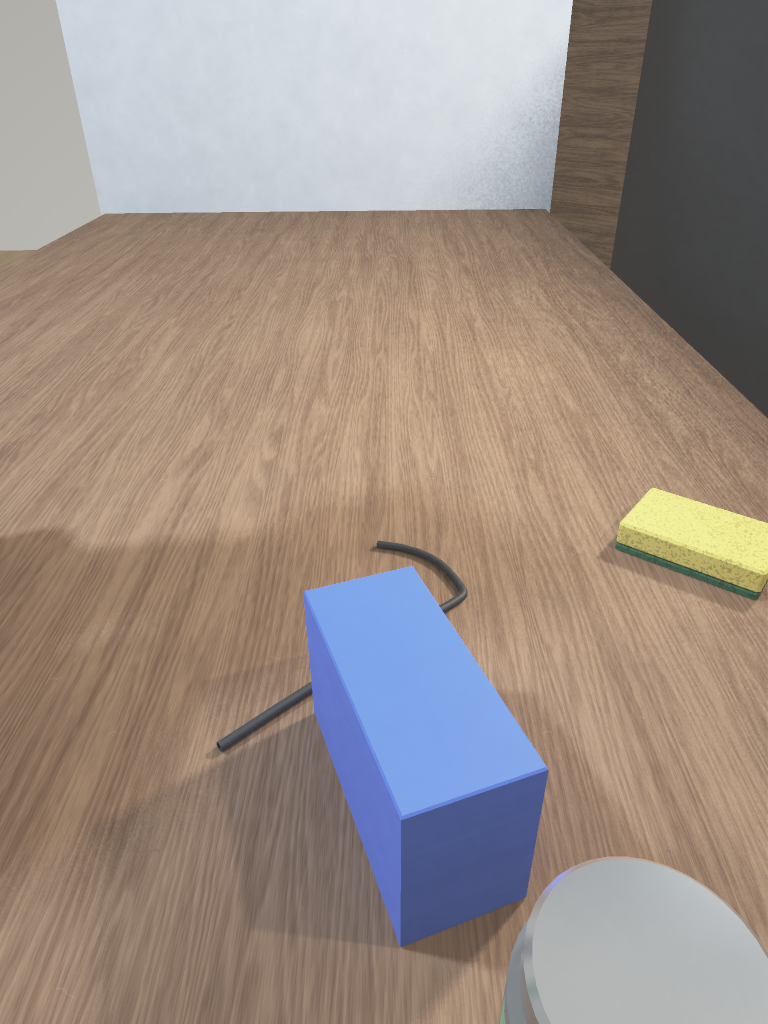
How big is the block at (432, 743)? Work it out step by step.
True size ≈ 16.7 cm
Edges: (371, 576), (493, 909)
Size in pixels = sqrt((493 - 371)^2 + (909 - 576)^2) = 355 px
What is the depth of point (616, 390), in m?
0.83
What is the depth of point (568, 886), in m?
0.19
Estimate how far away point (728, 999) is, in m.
0.17
